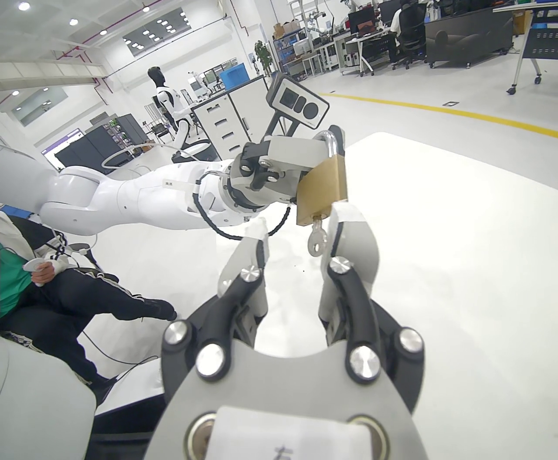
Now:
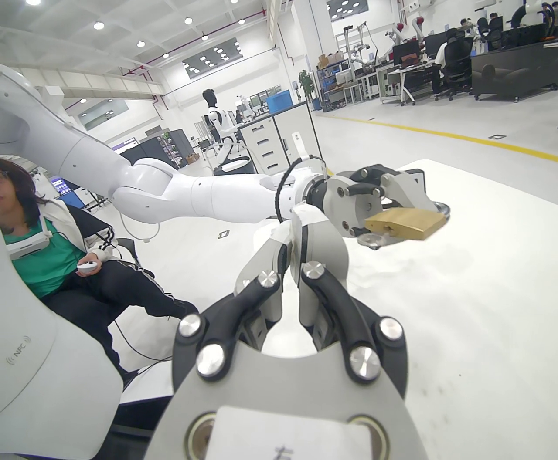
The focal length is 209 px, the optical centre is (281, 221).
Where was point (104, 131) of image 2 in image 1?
[43, 124]
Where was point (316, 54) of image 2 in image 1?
[271, 23]
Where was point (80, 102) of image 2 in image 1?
[13, 95]
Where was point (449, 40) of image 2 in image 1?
[403, 7]
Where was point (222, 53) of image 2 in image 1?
[167, 25]
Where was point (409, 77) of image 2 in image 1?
[367, 46]
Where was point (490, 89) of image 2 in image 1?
[444, 56]
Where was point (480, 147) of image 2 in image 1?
[434, 115]
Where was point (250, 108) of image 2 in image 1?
[205, 85]
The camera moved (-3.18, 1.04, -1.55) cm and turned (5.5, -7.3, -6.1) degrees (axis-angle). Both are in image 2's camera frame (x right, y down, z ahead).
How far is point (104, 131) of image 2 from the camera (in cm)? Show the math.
Match in image 1: (43, 124)
Lens distortion: too large to triangulate
Depth by eye ≈ 538.2 cm
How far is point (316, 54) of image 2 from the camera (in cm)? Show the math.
Match in image 1: (271, 23)
Lens distortion: too large to triangulate
Depth by eye ≈ 505.7 cm
